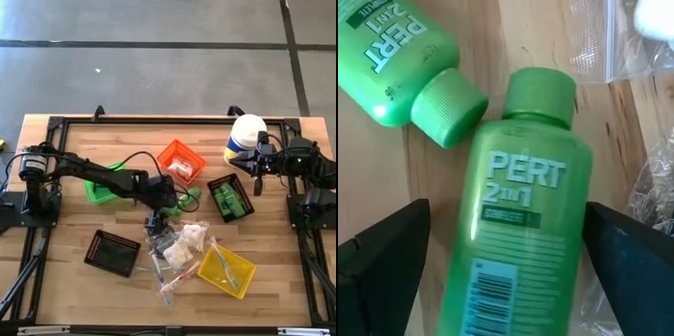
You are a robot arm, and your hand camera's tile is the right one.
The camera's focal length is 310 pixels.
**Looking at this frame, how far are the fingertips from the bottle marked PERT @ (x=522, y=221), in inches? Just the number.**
1.3

